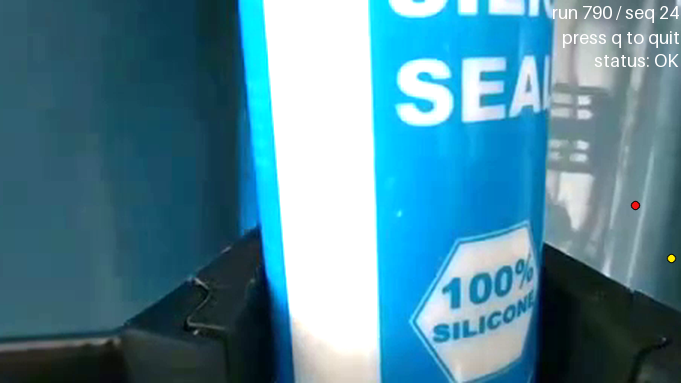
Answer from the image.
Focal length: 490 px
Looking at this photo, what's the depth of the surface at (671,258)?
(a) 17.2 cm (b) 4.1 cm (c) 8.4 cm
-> (a) 17.2 cm
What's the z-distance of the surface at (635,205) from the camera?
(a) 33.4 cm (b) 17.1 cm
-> (b) 17.1 cm
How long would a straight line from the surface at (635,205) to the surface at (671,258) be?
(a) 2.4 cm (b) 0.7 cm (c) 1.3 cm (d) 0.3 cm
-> (a) 2.4 cm
